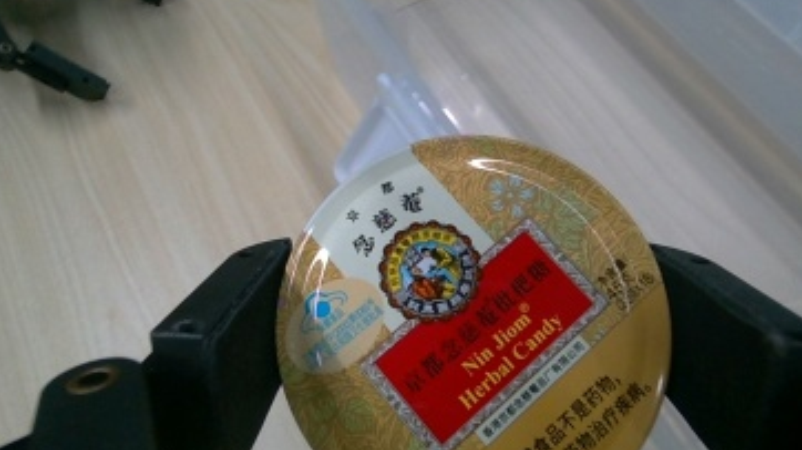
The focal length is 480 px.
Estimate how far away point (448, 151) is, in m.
0.080
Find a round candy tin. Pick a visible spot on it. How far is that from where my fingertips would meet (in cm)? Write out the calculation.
Where the fingertips would meet: at (453, 260), depth ≈ 11.2 cm
Round candy tin: at (473, 326), depth ≈ 7.3 cm
Forward = object depth - fingertip depth = 7.3 - 11.2 = -3.9 cm
Right of the fingertips ≈ 0.0 cm
Down from the fingertips ≈ 0.8 cm
Straight-line distance = √(forward² + right² + down²) = √((-3.9)² + 0.0² + 0.8²) = 4.0 cm
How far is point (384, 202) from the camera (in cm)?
7.8
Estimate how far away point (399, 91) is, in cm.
17.8
